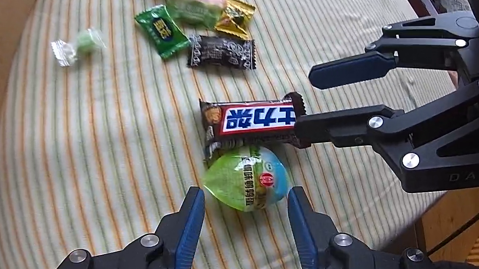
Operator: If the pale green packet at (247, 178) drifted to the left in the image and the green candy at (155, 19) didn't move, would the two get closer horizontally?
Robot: yes
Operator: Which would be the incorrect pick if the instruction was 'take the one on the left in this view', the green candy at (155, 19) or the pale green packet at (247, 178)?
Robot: the pale green packet
